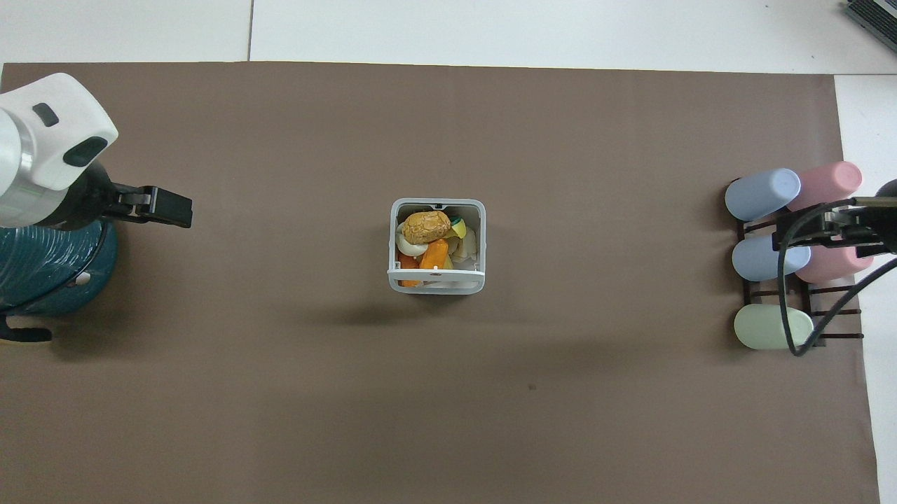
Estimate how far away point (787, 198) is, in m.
0.774
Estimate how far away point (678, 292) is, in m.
0.878
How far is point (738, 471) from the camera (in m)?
0.832
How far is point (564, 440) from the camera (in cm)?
84.5
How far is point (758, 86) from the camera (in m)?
0.930
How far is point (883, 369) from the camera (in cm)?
85.8
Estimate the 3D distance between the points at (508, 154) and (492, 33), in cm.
25.1
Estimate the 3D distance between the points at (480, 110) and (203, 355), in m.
0.676
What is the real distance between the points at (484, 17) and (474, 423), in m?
0.780
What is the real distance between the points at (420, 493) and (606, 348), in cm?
41.0
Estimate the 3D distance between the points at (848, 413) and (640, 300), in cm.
41.1
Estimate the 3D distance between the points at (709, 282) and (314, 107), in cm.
81.0
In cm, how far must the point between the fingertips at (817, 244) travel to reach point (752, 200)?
31.3
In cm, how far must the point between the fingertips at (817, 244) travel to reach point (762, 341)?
32.6
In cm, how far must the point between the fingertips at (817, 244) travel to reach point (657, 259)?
35.5
